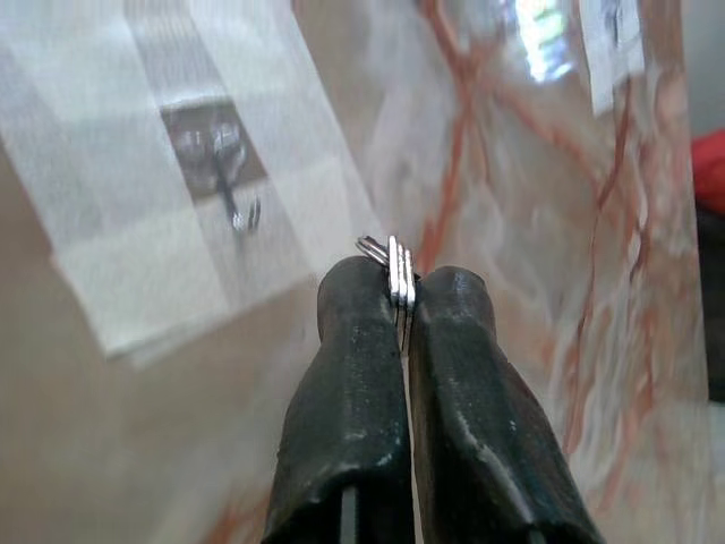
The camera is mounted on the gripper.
Input: Tell me how far into the scene the taped hook at (223, 180) sits, measured from the camera.
Output: Roughly 0.135 m.
Input: Tell me how far into the scene pixel (128, 379) sits, measured from the camera.
Output: Roughly 0.122 m.
Input: Tell me how far into the scene pixel (649, 321) sits, measured from the camera.
Output: Roughly 0.370 m.
Input: Tell me how far into the scene pixel (100, 459) sits, measured from the camera.
Output: Roughly 0.119 m.
